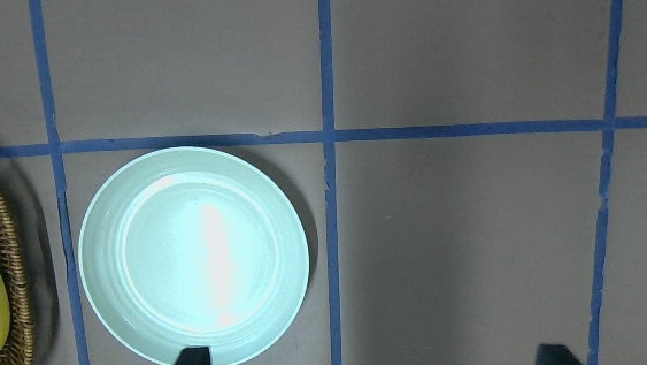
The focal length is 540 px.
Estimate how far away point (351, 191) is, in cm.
47.1
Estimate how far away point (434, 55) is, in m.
0.448
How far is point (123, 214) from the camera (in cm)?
46.6
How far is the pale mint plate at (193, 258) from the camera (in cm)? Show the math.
Real span ≈ 20.0 cm
Edge pixels: (77, 250), (309, 265)
Span in pixels = √((309 − 77)² + (265 − 250)²) = 232 px
Distance from the camera = focal length × real span ÷ span in pixels = 540 × 20.0 ÷ 232 = 46.6 cm
